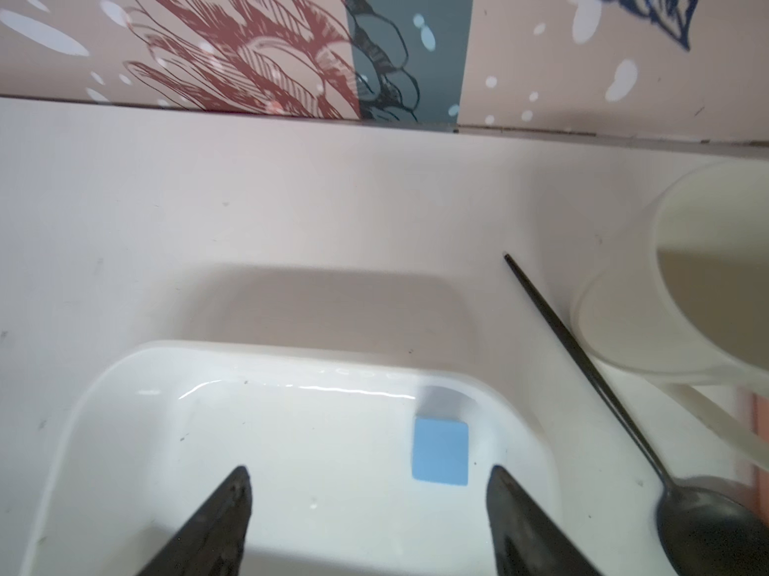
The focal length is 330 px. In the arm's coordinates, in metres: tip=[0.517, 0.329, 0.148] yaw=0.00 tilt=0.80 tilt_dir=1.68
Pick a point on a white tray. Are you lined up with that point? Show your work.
White tray: at (192, 409)
Spot straight below the gripper: (392, 447)
Gap right in the image: about -0.139 m
Gap up in the image: about 0.021 m
Image right, in the arm's axes = (cos(yaw), sin(yaw)) = (cos(0.00), sin(0.00)) = (1.000, 0.000)
Image up, in the arm's axes = (-sin(yaw), cos(yaw)) = (0.000, 1.000)
Move = gap right * image right + gap up * image up = -0.139 * (1.000, 0.000) + 0.021 * (0.000, 1.000) = (-0.139, 0.021) m
Goal = tip + move = (0.517, 0.329) + (-0.139, 0.021) = (0.378, 0.350) m
Length of the move = sqrt((-0.139)^2 + 0.021^2) = 0.141 m
Lined up (within 0.02 m)? 0.141 >= 0.02, so no
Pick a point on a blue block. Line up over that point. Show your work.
Blue block: at (439, 442)
Spot straight below the gripper: (392, 447)
Gap right in the image: about 0.027 m
Gap up in the image: about 0.006 m
Image right, in the arm's axes = (cos(yaw), sin(yaw)) = (cos(0.00), sin(0.00)) = (1.000, 0.000)
Image up, in the arm's axes = (-sin(yaw), cos(yaw)) = (0.000, 1.000)
Move = gap right * image right + gap up * image up = 0.027 * (1.000, 0.000) + 0.006 * (0.000, 1.000) = (0.027, 0.006) m
Goal = tip + move = (0.517, 0.329) + (0.027, 0.006) = (0.544, 0.335) m
Length of the move = sqrt(0.027^2 + 0.006^2) = 0.028 m
Already lined up (within 0.02 m)? 0.028 >= 0.02, so no
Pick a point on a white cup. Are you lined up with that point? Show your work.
White cup: at (740, 233)
Spot straight below the gripper: (392, 447)
Gap right in the image: about 0.163 m
Gap up in the image: about 0.092 m
Image right, in the arm's axes = (cos(yaw), sin(yaw)) = (cos(0.00), sin(0.00)) = (1.000, 0.000)
Image up, in the arm's axes = (-sin(yaw), cos(yaw)) = (0.000, 1.000)
Move = gap right * image right + gap up * image up = 0.163 * (1.000, 0.000) + 0.092 * (0.000, 1.000) = (0.163, 0.092) m
Goal = tip + move = (0.517, 0.329) + (0.163, 0.092) = (0.680, 0.421) m
Length of the move = sqrt(0.163^2 + 0.092^2) = 0.187 m
Lined up (within 0.02 m)? 0.187 >= 0.02, so no
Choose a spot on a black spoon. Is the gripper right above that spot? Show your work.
Black spoon: at (727, 553)
Spot straight below the gripper: (392, 447)
Gap right in the image: about 0.168 m
Gap up in the image: about -0.042 m
Image right, in the arm's axes = (cos(yaw), sin(yaw)) = (cos(0.00), sin(0.00)) = (1.000, 0.000)
Image up, in the arm's axes = (-sin(yaw), cos(yaw)) = (0.000, 1.000)
Move = gap right * image right + gap up * image up = 0.168 * (1.000, 0.000) + (-0.042) * (0.000, 1.000) = (0.168, -0.042) m
Goal = tip + move = (0.517, 0.329) + (0.168, -0.042) = (0.685, 0.287) m
Length of the move = sqrt(0.168^2 + (-0.042)^2) = 0.173 m
Lined up (within 0.02 m)? 0.173 >= 0.02, so no
